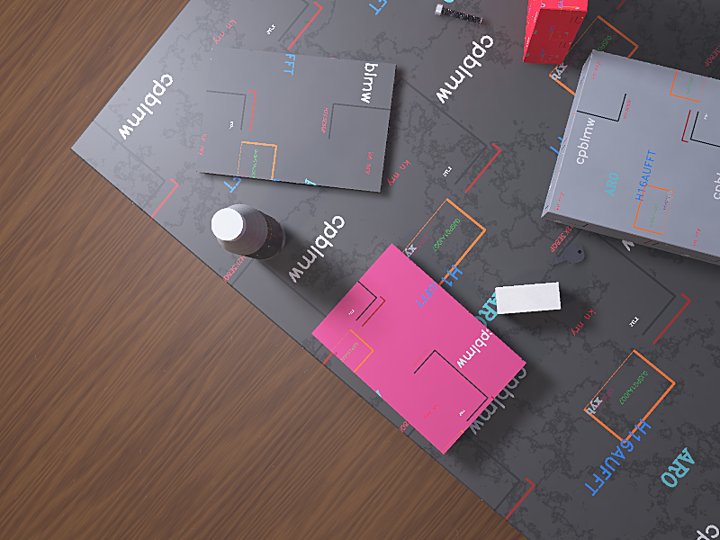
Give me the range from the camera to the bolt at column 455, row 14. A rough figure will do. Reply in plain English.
Somewhere near 92cm.
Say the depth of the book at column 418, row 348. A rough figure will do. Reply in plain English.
About 89cm from the camera.
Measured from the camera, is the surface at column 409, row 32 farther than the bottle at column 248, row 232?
yes
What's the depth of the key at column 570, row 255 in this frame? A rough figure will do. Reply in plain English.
Close to 90cm.
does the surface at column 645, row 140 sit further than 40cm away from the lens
yes
